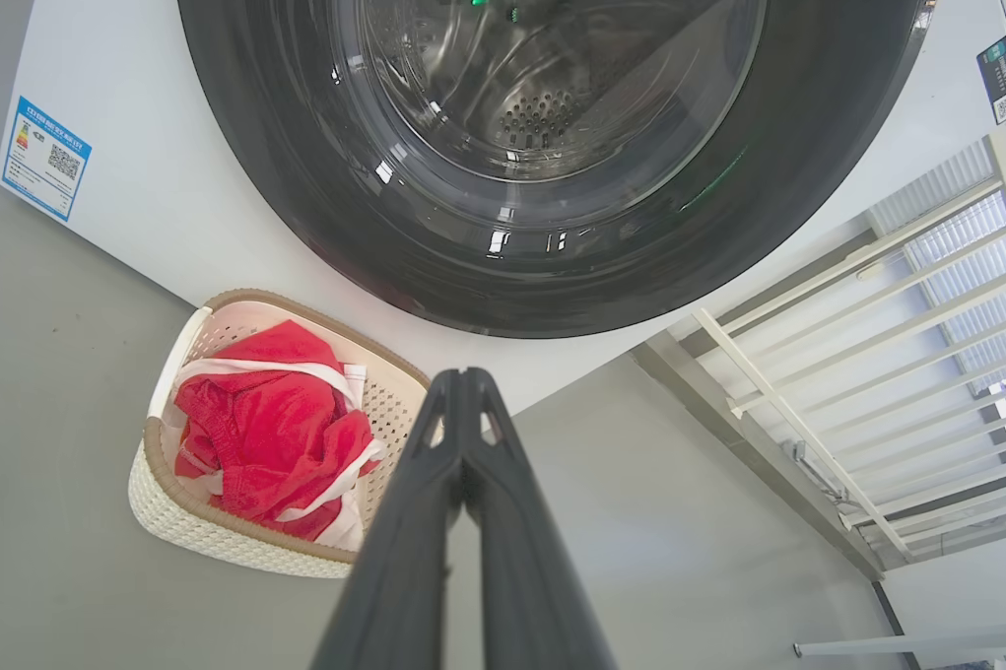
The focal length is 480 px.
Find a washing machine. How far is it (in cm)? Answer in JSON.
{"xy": [543, 136], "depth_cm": 42.9}
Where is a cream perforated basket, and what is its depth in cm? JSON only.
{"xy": [179, 518], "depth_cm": 36.9}
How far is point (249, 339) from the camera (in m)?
0.494
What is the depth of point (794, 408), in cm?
172.4
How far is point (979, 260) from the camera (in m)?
1.313
